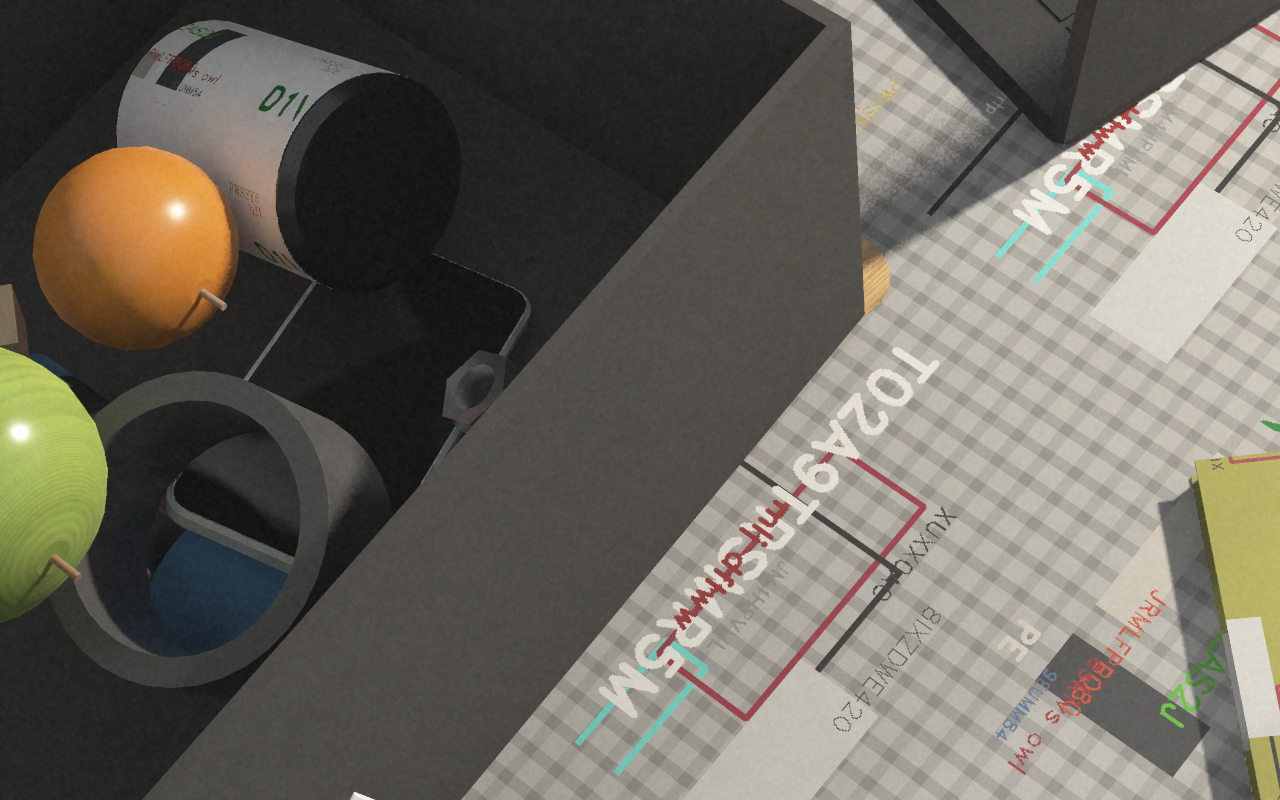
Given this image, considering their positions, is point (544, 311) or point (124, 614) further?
point (544, 311)

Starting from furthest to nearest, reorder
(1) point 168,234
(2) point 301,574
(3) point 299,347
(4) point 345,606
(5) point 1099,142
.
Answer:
(5) point 1099,142, (3) point 299,347, (1) point 168,234, (2) point 301,574, (4) point 345,606

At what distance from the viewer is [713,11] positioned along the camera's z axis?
72.8cm

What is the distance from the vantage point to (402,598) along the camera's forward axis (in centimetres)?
65.1

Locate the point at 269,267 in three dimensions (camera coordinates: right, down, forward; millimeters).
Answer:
(-134, -48, 870)

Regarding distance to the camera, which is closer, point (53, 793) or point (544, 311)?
point (53, 793)

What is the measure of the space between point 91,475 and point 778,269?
220 millimetres

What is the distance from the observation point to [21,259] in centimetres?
88.3

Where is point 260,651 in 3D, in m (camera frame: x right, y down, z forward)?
(-0.108, 0.072, 0.686)

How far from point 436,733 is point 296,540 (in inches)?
3.12

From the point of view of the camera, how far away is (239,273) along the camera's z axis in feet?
2.855

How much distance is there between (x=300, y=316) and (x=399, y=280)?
37 millimetres

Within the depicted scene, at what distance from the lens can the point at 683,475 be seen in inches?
30.60

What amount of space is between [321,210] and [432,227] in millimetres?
46

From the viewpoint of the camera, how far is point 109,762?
78.7cm

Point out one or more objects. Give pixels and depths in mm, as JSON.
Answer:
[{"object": "can", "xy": [302, 149], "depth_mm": 764}]

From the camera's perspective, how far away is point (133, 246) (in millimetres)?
748

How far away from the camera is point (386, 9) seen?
89.9 centimetres
